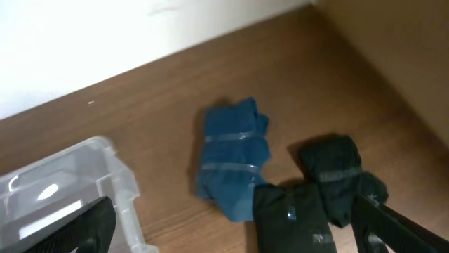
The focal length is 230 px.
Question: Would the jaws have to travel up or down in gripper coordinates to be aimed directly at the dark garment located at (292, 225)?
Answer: down

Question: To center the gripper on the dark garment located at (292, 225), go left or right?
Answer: right

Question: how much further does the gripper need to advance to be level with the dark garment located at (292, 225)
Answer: 0.215 metres

